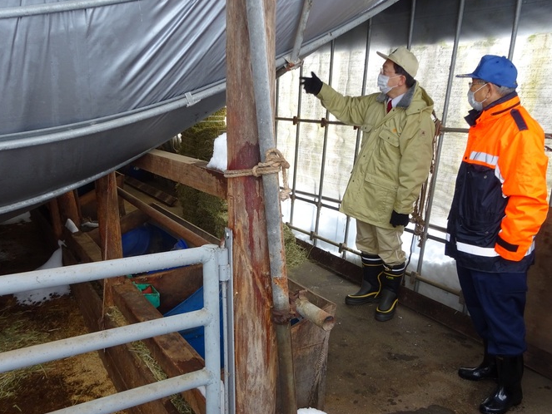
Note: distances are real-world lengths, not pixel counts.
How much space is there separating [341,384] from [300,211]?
8.42 ft

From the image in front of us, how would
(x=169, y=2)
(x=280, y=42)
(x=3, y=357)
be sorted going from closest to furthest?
(x=3, y=357)
(x=169, y=2)
(x=280, y=42)

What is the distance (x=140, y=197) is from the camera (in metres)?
8.33

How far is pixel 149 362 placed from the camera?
94.8 inches

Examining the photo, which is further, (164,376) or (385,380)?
(385,380)

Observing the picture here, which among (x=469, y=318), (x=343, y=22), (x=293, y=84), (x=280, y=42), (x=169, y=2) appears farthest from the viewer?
(x=293, y=84)

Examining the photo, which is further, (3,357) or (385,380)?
(385,380)

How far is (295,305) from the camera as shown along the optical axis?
1.44 m

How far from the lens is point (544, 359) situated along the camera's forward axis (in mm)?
2780

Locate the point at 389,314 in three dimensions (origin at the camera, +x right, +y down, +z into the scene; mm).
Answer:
(944, 898, 3501)

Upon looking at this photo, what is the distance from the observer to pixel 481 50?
307 cm

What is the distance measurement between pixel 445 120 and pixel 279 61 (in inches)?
70.8

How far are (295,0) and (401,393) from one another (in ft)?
7.75

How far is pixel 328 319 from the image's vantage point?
1.28 meters

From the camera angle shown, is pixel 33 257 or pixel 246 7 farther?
pixel 33 257

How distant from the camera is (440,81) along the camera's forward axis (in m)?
3.35

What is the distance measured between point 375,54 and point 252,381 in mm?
3263

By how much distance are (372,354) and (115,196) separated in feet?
6.95

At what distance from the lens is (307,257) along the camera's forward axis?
4.81 m

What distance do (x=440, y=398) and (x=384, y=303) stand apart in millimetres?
986

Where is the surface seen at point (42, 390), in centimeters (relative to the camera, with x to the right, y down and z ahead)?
(-156, 122, 281)

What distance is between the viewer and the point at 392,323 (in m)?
3.48

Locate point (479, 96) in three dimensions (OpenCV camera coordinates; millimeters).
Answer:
(1141, -621, 2351)
